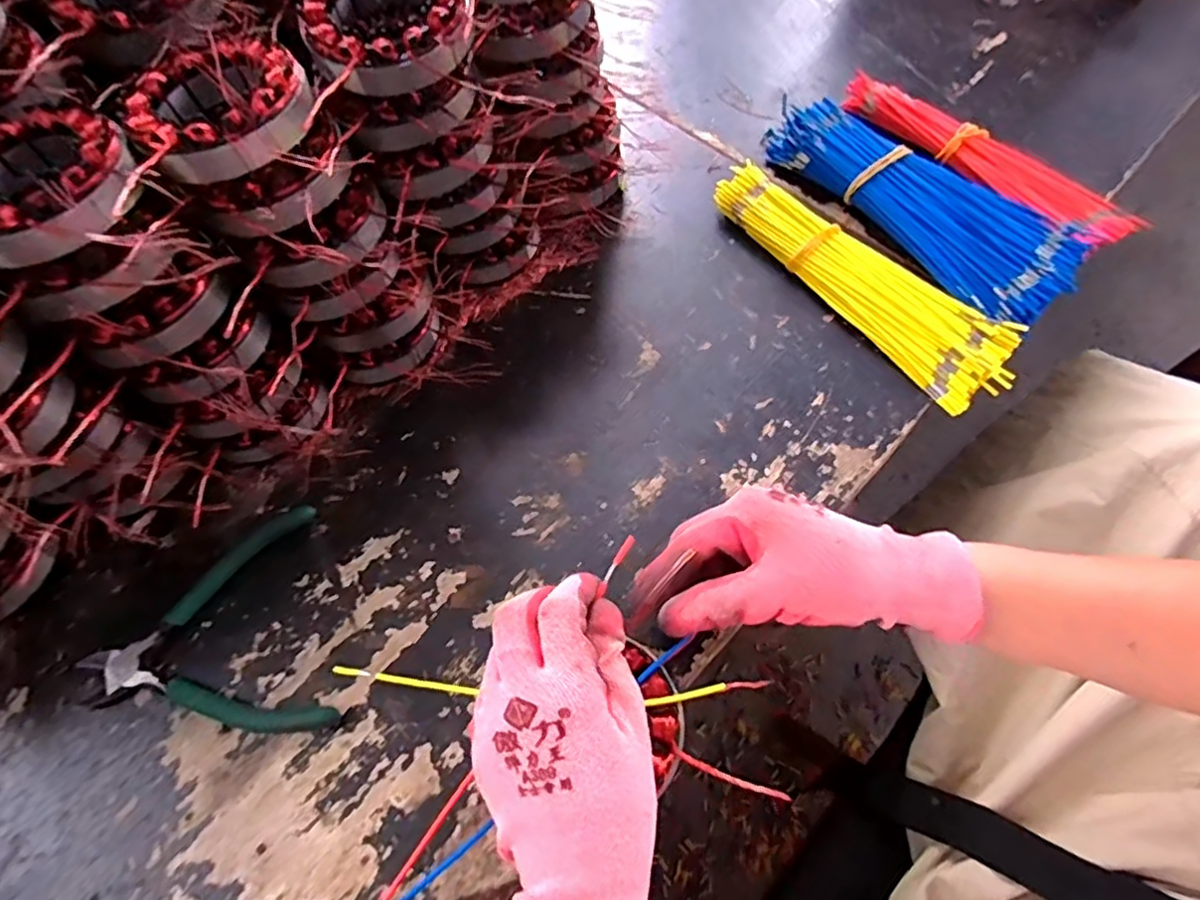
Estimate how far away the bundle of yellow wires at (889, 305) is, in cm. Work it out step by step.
Edges: (714, 201), (1013, 383)
Physical size parallel to the image plane ≈ 25.5 cm
Size in the image = √((1013 - 714)² + (383 - 201)²) = 350 px
Focal length ≈ 630 px
Distance from the camera = focal length · physical size / size in the image = 630 · 25.5 / 350 = 45.9 cm
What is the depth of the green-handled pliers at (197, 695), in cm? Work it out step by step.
Edges: (95, 707), (332, 707)
Physical size parallel to the image plane ≈ 13.6 cm
Size in the image = 332 - 95 = 237 px
Distance from the camera = focal length · physical size / size in the image = 630 · 13.6 / 237 = 36.2 cm
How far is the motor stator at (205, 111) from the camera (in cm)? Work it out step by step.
Edges: (121, 107), (311, 107)
Physical size parallel to the image plane ≈ 9.4 cm
Size in the image = 311 - 121 = 190 px
Distance from the camera = focal length · physical size / size in the image = 630 · 9.4 / 190 = 31.2 cm
